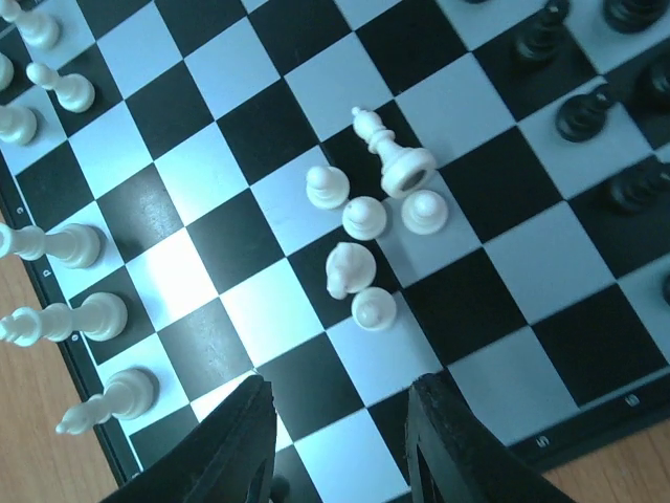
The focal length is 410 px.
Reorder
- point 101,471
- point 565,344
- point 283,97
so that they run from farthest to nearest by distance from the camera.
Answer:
1. point 101,471
2. point 283,97
3. point 565,344

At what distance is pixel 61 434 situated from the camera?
0.631ft

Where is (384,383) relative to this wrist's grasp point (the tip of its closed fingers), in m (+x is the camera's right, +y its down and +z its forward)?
(0.017, 0.014, 0.053)

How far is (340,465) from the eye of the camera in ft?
0.494

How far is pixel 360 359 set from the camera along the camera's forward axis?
0.151m

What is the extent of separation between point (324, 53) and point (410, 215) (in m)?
0.073

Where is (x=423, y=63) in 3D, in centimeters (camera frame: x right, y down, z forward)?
(3.3, -6.9, 15.1)

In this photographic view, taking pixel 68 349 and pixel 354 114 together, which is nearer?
pixel 354 114

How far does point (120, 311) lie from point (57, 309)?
0.025m

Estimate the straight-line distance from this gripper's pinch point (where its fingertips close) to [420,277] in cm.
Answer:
6.5

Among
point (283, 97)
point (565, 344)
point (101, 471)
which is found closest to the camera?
point (565, 344)

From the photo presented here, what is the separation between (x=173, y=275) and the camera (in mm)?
166

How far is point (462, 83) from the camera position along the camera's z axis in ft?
0.486

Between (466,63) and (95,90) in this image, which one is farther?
(95,90)

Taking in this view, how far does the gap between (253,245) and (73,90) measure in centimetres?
10.3

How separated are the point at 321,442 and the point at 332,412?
0.012 meters

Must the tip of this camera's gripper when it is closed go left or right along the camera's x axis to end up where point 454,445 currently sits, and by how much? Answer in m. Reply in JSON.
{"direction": "right", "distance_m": 0.017}

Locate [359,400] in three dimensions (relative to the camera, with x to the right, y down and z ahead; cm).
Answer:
(0.9, 5.5, 15.0)

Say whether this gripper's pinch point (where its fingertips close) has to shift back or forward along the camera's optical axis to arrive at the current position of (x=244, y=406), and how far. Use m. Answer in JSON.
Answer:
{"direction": "back", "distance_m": 0.023}

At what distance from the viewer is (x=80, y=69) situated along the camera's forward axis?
18.0 centimetres

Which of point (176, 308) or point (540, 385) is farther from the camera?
point (176, 308)

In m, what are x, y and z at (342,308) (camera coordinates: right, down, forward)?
(0.003, 0.021, 0.153)

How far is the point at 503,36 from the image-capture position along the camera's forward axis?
0.479 feet

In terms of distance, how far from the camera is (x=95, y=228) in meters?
0.174

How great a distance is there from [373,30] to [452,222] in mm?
79

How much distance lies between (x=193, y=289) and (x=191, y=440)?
0.357 feet

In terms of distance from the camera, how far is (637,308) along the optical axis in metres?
0.134
